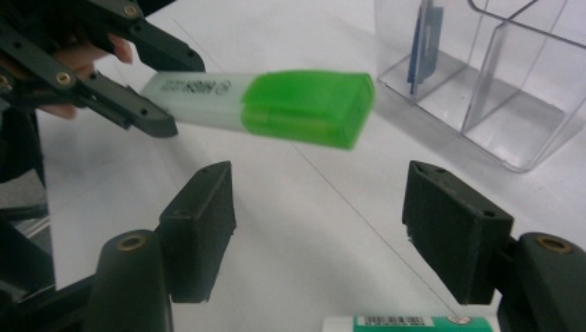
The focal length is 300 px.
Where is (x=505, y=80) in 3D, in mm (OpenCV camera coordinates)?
(104, -41, 146)

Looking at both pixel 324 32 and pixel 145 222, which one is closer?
pixel 145 222

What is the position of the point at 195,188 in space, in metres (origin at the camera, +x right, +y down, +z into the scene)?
(-0.026, 0.006, 0.080)

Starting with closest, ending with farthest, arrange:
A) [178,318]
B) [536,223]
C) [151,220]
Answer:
1. [536,223]
2. [178,318]
3. [151,220]

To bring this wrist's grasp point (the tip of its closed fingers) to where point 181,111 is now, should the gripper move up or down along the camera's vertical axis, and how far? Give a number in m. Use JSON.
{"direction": "up", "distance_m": 0.029}

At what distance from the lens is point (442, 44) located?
16.5 cm

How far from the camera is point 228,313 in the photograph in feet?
0.58

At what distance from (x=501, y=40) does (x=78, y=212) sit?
313mm

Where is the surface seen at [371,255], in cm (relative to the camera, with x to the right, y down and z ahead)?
(4.6, 5.2, 17.4)

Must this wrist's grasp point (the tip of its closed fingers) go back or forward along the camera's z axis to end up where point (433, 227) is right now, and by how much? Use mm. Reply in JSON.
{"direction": "back", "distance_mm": 29}

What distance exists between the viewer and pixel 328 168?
0.700 feet

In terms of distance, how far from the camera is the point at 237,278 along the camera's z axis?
0.19 metres

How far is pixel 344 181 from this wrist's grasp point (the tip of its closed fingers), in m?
0.10

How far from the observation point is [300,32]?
0.31m

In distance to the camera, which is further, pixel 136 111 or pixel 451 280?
pixel 136 111

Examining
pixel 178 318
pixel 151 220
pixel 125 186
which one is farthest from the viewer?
pixel 125 186

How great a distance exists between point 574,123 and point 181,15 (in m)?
0.42

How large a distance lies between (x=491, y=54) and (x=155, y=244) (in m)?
0.16

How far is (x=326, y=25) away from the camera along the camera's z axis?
30.8 cm

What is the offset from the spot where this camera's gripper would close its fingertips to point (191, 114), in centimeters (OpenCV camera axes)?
(-5.0, -2.8, 1.1)

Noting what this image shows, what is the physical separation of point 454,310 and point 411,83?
0.14 m

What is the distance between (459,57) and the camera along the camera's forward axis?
16.1 cm

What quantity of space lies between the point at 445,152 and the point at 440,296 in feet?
0.30

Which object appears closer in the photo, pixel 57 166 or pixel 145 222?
pixel 145 222

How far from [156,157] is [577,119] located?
0.29 m

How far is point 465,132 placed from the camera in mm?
198

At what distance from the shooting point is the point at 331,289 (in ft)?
0.56
